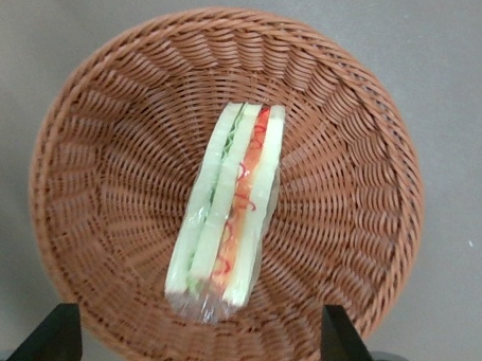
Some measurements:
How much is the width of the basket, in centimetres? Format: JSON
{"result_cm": 28.8}

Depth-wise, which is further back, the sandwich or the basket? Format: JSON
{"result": "basket"}

